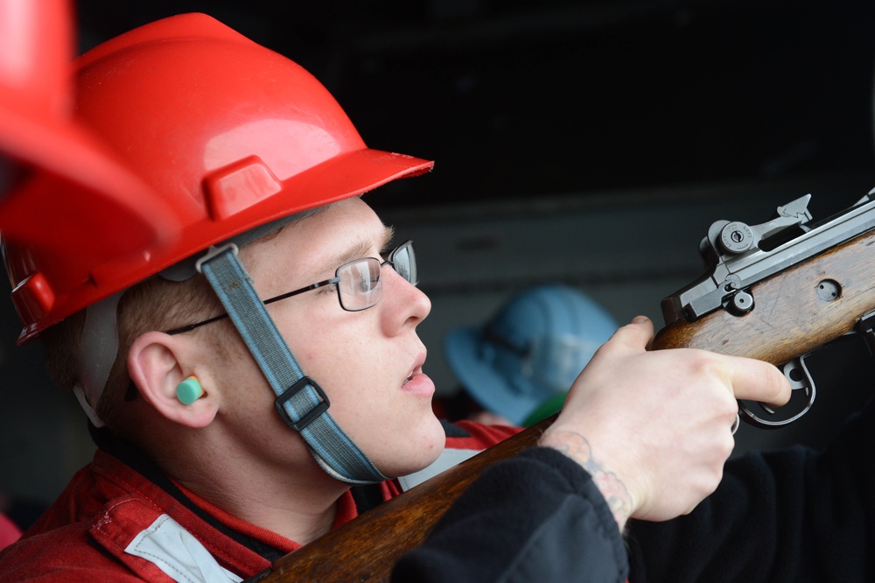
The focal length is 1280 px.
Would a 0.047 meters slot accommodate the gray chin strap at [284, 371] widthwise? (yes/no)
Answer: yes
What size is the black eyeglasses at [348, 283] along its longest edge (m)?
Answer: 0.150 meters
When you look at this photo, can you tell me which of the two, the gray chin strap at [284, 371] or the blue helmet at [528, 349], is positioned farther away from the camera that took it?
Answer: the blue helmet
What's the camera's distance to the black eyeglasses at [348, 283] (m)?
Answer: 0.739 meters
